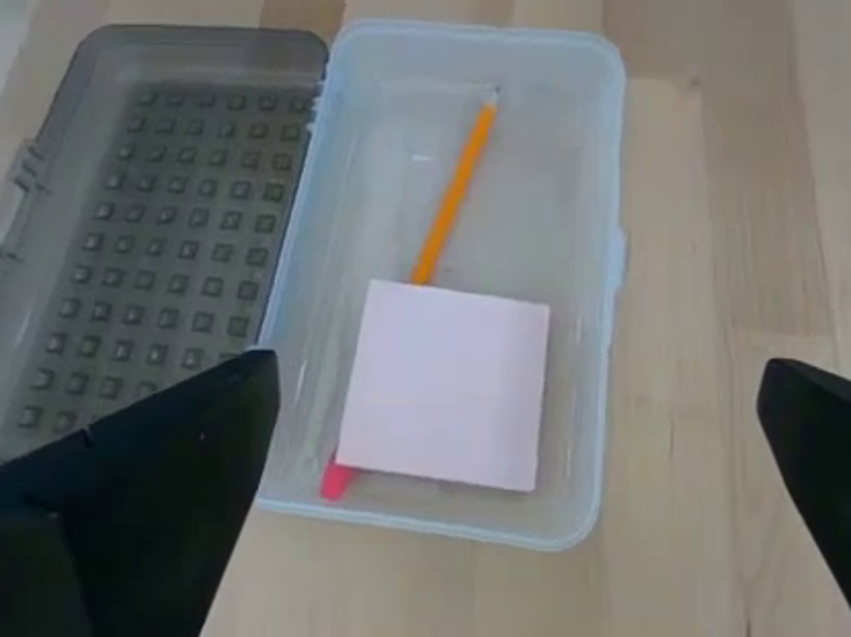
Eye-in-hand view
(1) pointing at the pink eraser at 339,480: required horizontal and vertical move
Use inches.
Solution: 2.3 inches to the left and 4.3 inches down.
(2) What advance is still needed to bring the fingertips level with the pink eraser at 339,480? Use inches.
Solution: 4.7 inches.
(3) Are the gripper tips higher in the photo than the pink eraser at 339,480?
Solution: Yes.
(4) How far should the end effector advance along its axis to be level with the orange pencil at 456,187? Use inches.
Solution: 8.2 inches.
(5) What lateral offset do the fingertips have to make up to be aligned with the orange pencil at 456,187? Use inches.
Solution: 0.5 inches to the left.
